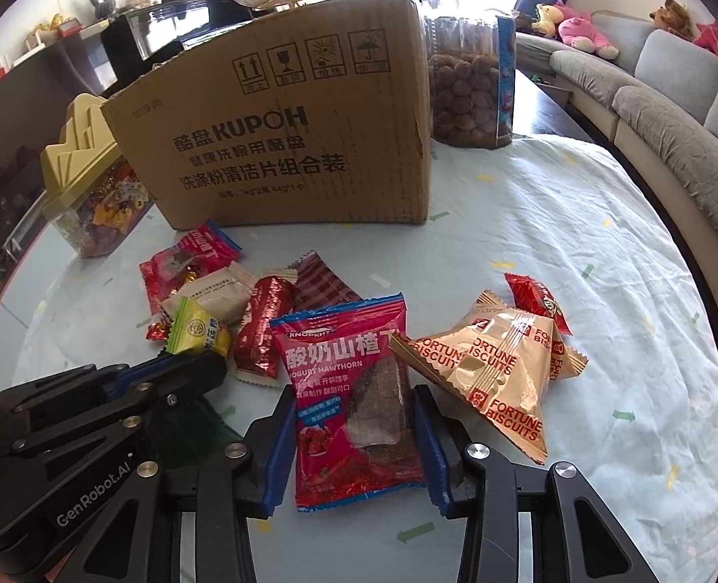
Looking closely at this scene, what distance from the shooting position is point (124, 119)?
150 millimetres

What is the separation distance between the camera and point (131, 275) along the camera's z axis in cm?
23.4

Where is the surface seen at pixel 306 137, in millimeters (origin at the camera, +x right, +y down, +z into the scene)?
(-30, -89, 161)

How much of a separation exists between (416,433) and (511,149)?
0.279 metres

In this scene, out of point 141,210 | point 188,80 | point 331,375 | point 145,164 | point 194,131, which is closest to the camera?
point 331,375

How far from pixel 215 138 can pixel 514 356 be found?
0.202 meters

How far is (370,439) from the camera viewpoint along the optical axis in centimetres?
9.7

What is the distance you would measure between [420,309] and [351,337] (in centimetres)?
6.3

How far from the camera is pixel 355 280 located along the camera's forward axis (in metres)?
0.183

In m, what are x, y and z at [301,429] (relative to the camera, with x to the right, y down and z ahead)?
(-0.020, 0.047, 0.098)

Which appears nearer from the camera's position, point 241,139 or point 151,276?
point 241,139

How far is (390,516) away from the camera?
0.333ft

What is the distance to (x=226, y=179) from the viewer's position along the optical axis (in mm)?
195

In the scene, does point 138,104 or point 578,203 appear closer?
point 138,104

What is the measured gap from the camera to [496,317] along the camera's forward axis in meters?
0.107

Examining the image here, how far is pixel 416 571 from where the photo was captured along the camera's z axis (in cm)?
8.4

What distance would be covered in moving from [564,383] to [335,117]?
180 millimetres
